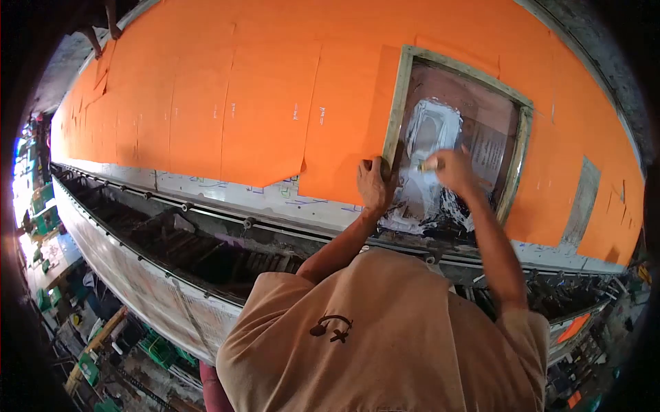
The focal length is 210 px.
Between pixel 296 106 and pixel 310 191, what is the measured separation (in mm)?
256

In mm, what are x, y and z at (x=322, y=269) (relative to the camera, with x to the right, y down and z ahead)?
(-31, 116, 414)

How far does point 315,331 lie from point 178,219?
209.7cm

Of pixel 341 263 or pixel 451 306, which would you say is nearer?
pixel 451 306

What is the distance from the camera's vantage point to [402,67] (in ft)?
1.397

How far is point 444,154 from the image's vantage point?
0.418 m

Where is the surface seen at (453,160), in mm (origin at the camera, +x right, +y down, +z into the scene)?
(251, -111, 397)

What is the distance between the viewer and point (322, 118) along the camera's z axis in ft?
1.774

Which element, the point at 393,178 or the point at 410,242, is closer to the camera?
the point at 393,178

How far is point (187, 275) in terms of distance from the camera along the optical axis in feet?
2.720

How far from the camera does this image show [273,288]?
314 millimetres

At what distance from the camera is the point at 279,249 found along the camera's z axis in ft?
5.279

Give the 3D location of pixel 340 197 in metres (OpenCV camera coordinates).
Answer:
(0.009, -0.043, 0.627)

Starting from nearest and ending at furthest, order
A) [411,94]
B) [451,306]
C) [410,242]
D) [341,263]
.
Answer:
[451,306] → [341,263] → [411,94] → [410,242]

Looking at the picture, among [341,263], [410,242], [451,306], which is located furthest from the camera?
[410,242]

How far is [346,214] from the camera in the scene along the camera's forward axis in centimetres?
64.0

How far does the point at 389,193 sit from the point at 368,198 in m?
0.056

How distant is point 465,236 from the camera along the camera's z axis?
603mm

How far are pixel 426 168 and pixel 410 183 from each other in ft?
0.356

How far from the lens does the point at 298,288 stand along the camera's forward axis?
315 mm

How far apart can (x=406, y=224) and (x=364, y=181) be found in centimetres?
20.3

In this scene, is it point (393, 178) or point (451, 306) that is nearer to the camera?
point (451, 306)

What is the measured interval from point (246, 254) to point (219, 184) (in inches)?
40.62
